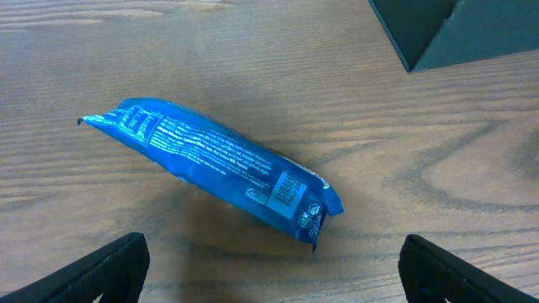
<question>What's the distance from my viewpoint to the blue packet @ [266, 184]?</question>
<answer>16.5 cm</answer>
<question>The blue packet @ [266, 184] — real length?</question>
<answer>15.5 cm</answer>
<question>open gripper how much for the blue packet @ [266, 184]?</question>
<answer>4.4 cm</answer>
